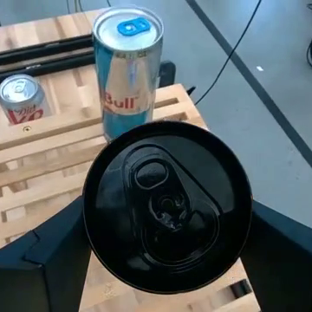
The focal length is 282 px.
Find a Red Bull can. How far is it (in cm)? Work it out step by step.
Location: (127, 73)
Opposite edges: (97, 75), (160, 69)
Apparent span = sqrt((160 - 97)^2 + (75 - 69)^2) = 63 px
Actual span ≈ 5.0 cm
Distance from the camera = focal length * actual span / apparent span = 282 * 5.0 / 63 = 22.4 cm
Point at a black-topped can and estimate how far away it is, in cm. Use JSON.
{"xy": [166, 205], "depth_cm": 9.2}
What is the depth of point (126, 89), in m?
0.225
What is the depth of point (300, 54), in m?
1.956
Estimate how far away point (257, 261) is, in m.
0.085
